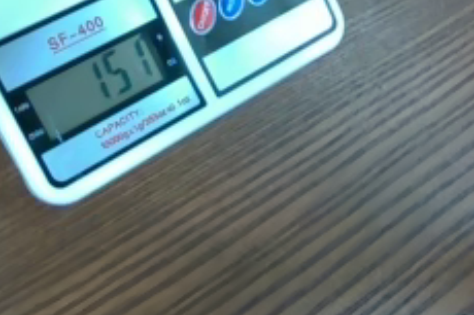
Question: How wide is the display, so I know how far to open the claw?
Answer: 0.019 m

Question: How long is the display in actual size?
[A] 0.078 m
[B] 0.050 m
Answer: B

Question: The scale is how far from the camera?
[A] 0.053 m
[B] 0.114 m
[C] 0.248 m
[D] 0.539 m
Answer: C

